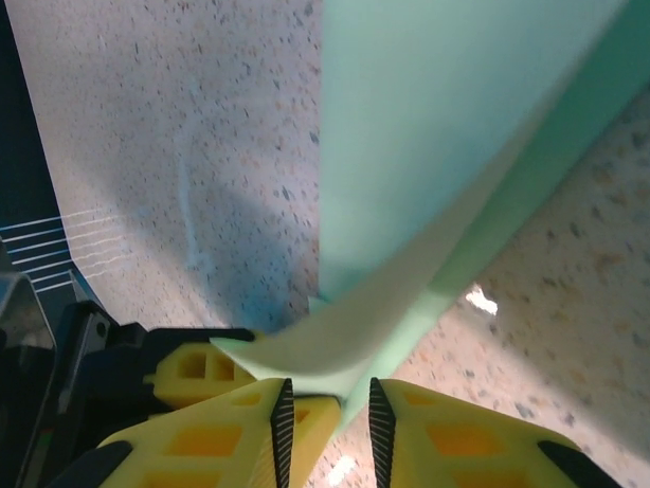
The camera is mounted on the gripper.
camera to the spot at pixel <31, 58> distance pls
Give it in centimetres. No need to be exact. Tell me briefly. Answer: Depth: 44 centimetres.
The spot at pixel <204, 212> and the spot at pixel <301, 226>: distance (centimetres)? No need to be exact. Tell me briefly. Answer: ~8 centimetres
What is the true 3D distance from the spot at pixel <263, 46> to the spot at pixel <31, 58> (centimetres)? No need to be exact. Tell me briefly. Answer: Approximately 44 centimetres.
At what distance from the camera does the spot at pixel <301, 226> appear (centimetres)? No need to be exact. Tell me briefly. Answer: Looks like 15 centimetres.
The spot at pixel <375, 191> from the spot at pixel <613, 393>, distance (centimetres)? No need to be exact. Tell me briefly. Answer: approx 7 centimetres
Camera-to-spot at pixel <263, 46> range (centimetres)? No need to be exact. Tell me briefly. Answer: About 14 centimetres.
How much distance separates the camera from the spot at pixel <566, 337> (centimetres)? No need to be exact. Answer in a sentence. Answer: That's 9 centimetres.
